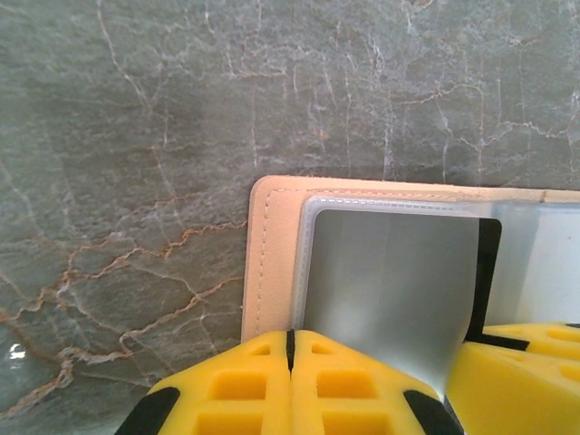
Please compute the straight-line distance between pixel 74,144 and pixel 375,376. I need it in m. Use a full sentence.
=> Between pixel 74,144 and pixel 375,376, the distance is 0.073m.
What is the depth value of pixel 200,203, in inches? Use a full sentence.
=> In this image, the depth of pixel 200,203 is roughly 3.2in.
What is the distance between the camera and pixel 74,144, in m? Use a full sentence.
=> Along the camera's viewing axis, pixel 74,144 is 0.068m out.
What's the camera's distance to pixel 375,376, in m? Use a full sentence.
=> The z-distance from the camera to pixel 375,376 is 0.068m.
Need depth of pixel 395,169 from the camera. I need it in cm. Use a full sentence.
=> From where the picture was taken, pixel 395,169 is about 9.8cm away.
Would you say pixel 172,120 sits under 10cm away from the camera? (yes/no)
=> yes
